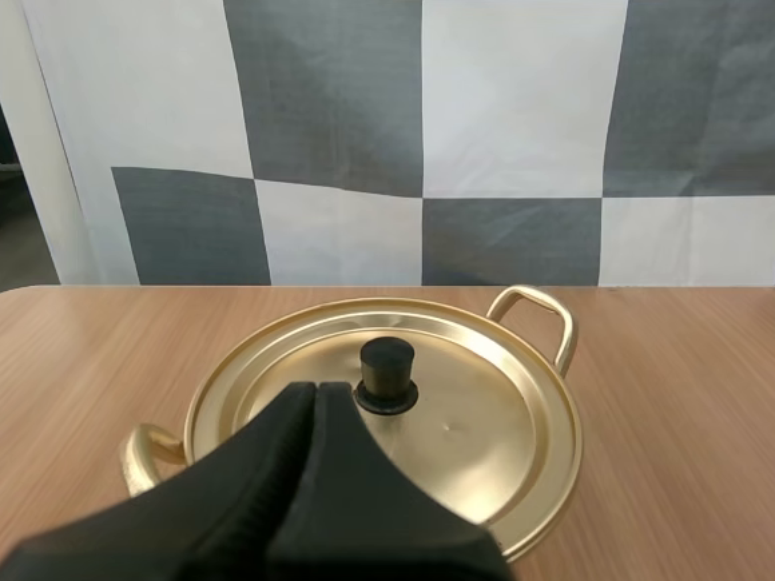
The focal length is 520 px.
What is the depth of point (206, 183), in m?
0.491
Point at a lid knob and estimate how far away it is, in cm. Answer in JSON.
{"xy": [385, 392], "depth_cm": 22.1}
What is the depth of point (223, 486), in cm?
7.0
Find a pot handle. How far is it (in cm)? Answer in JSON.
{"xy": [150, 442], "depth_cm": 19.1}
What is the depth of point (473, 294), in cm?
44.8
